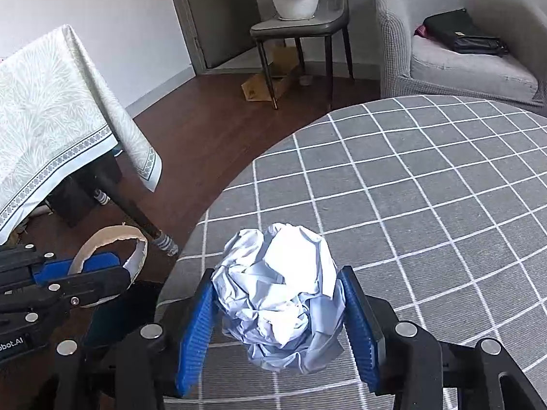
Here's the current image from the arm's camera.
Prompt: Please work out how wide the crumpled paper ball is. Reply in plain English.
Response: The real width of the crumpled paper ball is roughly 1.7 inches.

Prompt: Give an estimate of the distance between the gray chair at x=333, y=11 and the gray armchair at x=468, y=58. Reply in plain English.
Response: The gray chair and the gray armchair sit about 28.4 inches from each other.

